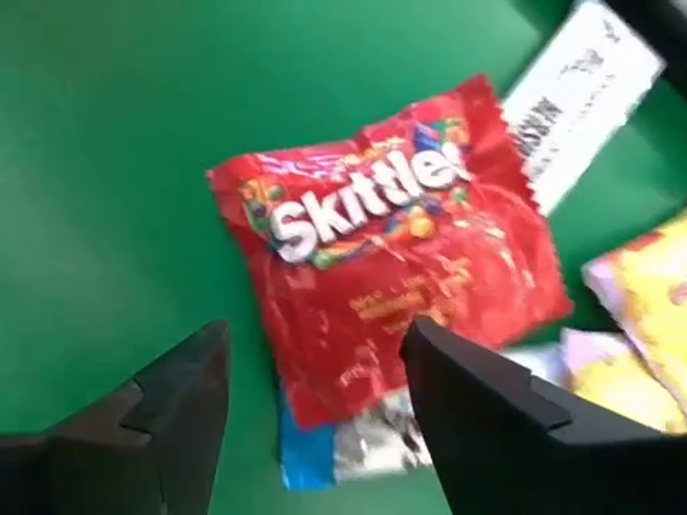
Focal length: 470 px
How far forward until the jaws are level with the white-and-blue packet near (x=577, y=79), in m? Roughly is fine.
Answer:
0.05 m.
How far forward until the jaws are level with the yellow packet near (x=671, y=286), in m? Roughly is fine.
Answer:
0.03 m.
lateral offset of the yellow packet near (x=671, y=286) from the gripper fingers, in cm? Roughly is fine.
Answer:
Right: 11 cm.
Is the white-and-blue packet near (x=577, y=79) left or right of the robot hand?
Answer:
Right.
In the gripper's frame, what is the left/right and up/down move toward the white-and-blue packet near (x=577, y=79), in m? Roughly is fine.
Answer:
Right: 0.08 m and up: 0.06 m.
